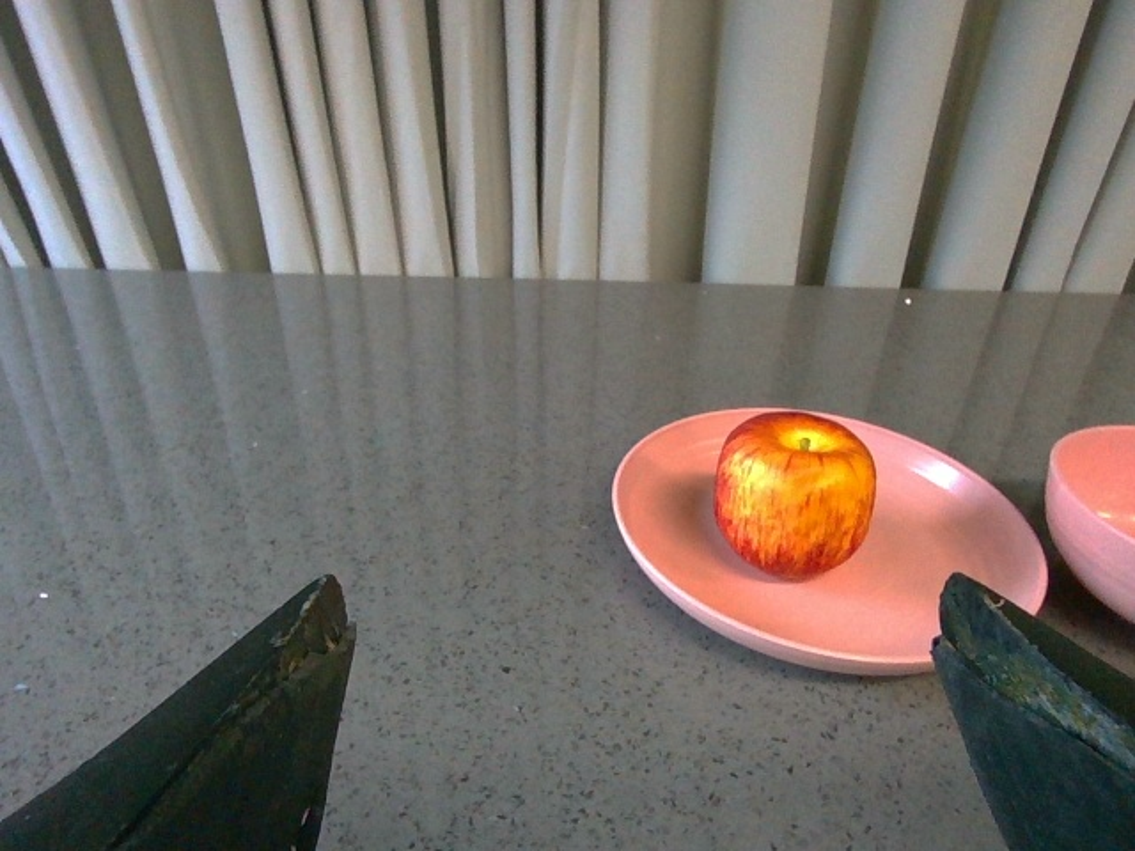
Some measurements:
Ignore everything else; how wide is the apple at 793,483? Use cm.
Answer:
About 6.7 centimeters.
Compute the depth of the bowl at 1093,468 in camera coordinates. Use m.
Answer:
About 0.350 meters.
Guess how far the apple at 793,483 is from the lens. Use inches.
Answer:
About 11.4 inches.
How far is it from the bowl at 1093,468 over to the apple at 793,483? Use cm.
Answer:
About 17.9 centimeters.
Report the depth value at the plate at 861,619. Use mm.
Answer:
About 306 millimeters.
